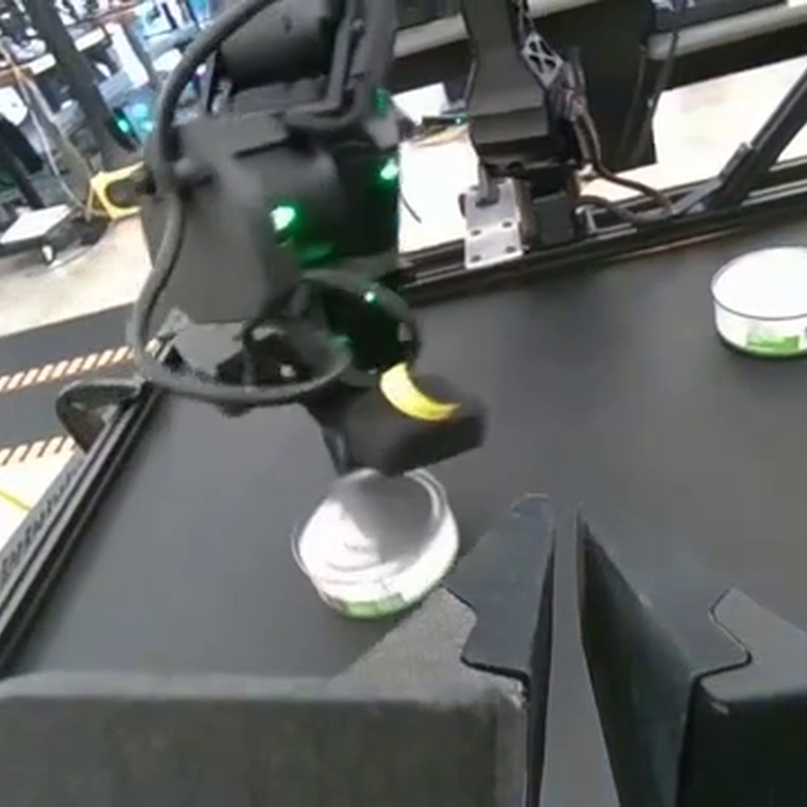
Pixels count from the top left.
**What about the lid at (785,281), within 19 cm of the jaw tips? (yes/no)**
no

**What about the silver-grey metal-lidded round tin at (375,541), within 50 cm of the jaw tips? (yes/no)**
yes

